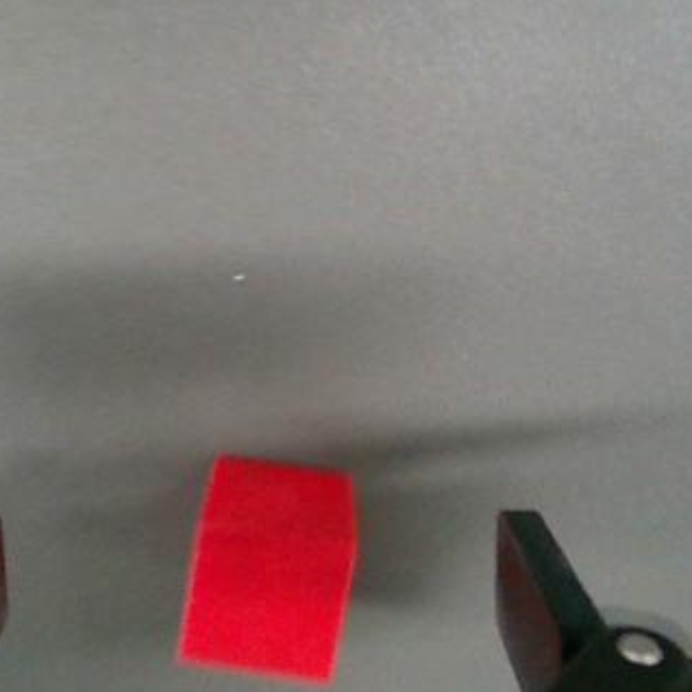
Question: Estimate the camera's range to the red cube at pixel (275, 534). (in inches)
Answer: 7.1 in

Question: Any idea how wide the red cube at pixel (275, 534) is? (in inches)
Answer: 1.3 in

